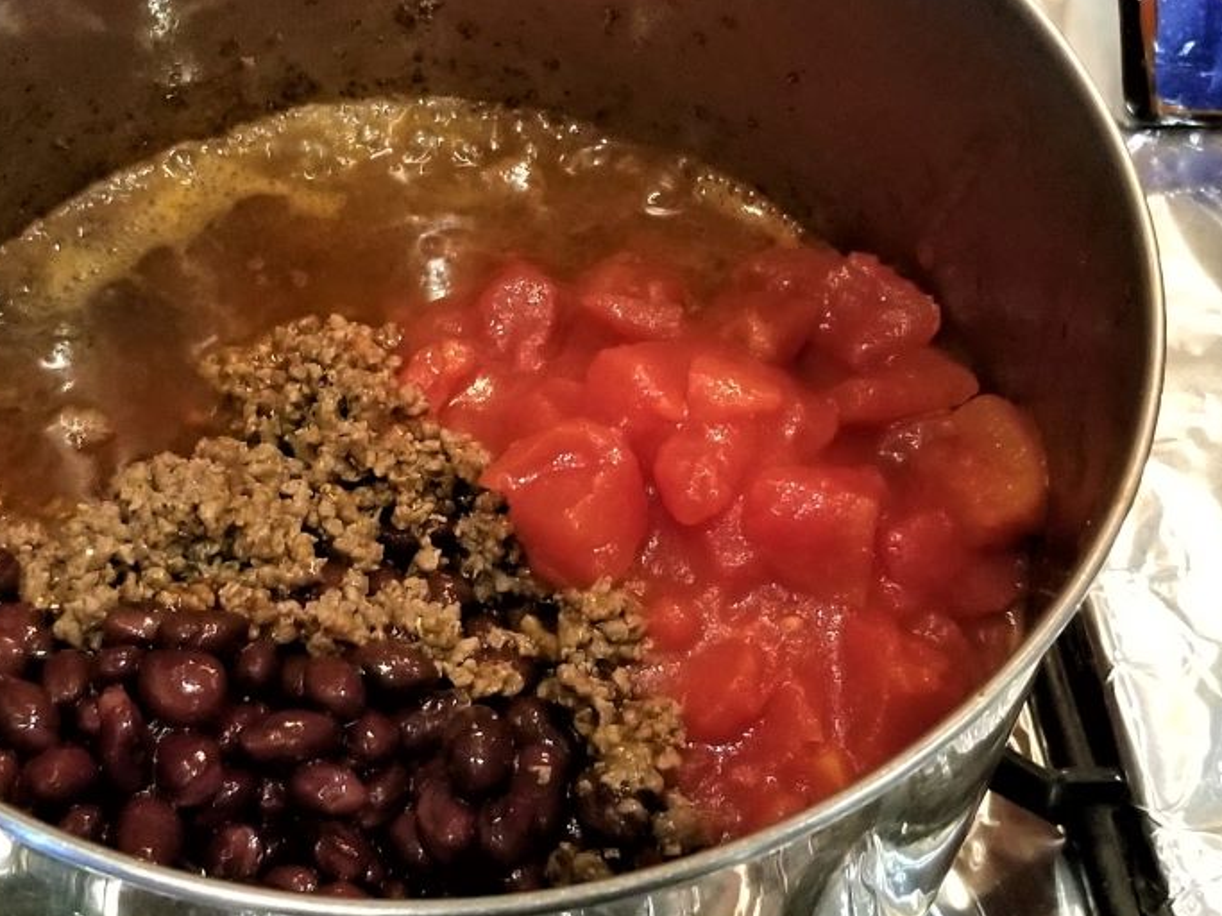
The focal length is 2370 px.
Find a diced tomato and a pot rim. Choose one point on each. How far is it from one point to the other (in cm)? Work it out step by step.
Diced tomato: pixel (573, 501), depth ≈ 39.6 cm
Pot rim: pixel (326, 907), depth ≈ 29.3 cm
Difference across the image ≈ 5.1 cm
Depth difference = 39.6 - 29.3 = 10.3 cm
Total distance = √(difference across the image² + depth difference²) = √(5.1² + 10.3²) = 11.5 cm
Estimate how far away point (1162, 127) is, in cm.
46.9
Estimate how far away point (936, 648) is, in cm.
39.5
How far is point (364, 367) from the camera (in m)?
0.423
